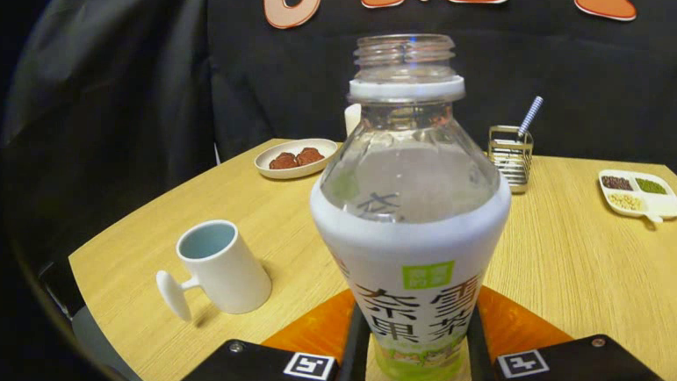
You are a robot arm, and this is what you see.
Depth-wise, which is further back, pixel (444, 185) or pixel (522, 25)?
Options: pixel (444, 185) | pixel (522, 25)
pixel (522, 25)
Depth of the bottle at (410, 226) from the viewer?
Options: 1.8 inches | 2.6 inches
2.6 inches
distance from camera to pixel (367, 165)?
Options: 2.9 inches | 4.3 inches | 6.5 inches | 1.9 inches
2.9 inches
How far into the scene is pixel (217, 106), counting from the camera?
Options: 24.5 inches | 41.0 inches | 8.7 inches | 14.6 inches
41.0 inches
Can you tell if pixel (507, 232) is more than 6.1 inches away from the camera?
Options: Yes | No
Yes
